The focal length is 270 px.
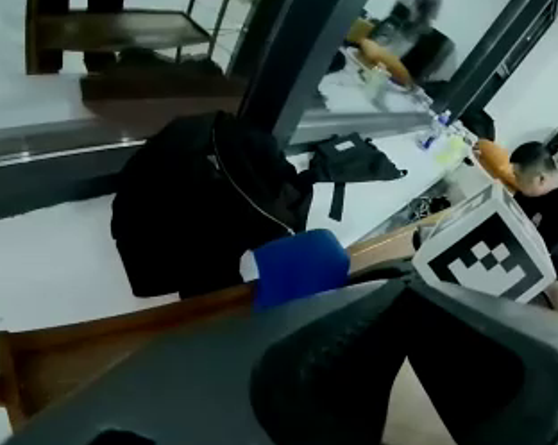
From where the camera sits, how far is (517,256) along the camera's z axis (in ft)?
0.370

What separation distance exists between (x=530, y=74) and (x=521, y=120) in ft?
2.161

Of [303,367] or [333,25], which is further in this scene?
[333,25]

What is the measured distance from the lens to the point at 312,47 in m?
0.464

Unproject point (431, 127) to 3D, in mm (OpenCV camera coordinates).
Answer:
(785, -491, 1207)

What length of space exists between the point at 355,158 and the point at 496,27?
159.4cm

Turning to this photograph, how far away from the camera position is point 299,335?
0.249ft

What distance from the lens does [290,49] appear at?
1.662 ft

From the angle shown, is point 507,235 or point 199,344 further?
point 507,235

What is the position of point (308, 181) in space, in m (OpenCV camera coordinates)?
(0.074, -0.107, 0.723)

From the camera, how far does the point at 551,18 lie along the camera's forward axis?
1072 mm

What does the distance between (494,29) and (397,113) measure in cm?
103.0

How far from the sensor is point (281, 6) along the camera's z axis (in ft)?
1.608

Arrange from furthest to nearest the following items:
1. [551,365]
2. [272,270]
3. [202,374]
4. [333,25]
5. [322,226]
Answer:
[322,226], [333,25], [272,270], [202,374], [551,365]

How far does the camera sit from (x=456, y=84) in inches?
57.46

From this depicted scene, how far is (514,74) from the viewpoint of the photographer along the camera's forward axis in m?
1.644

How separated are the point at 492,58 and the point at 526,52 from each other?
37.95 inches

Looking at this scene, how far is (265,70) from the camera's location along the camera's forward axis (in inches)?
23.00

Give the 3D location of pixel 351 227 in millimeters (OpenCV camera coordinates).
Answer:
(196, 19, 753)

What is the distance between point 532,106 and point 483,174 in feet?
5.555

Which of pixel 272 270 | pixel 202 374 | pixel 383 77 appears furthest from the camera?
pixel 383 77

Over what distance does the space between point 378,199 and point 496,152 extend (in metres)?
1.217

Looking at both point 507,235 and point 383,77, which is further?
point 383,77
